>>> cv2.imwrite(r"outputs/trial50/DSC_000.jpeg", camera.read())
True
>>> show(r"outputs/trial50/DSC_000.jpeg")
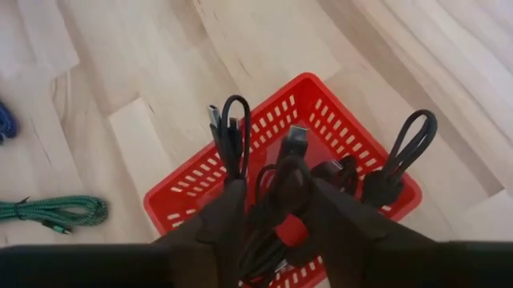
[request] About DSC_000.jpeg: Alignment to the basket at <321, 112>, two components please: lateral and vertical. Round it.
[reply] Right 4 cm / up 1 cm
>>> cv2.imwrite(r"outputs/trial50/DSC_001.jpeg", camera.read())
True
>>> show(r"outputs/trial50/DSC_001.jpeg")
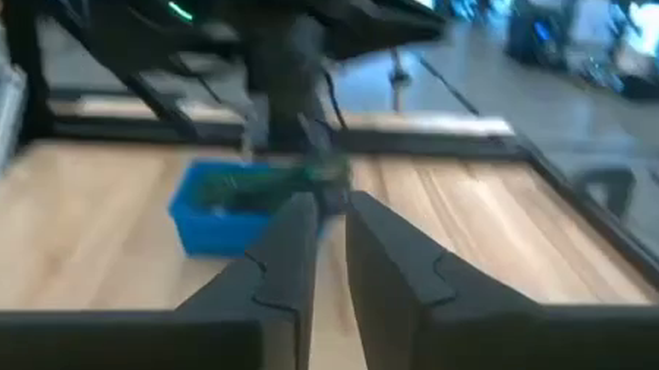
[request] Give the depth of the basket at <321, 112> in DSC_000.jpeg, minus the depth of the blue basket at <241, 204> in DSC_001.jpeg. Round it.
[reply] -26 cm
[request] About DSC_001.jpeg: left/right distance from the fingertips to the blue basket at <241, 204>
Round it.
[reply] Left 6 cm
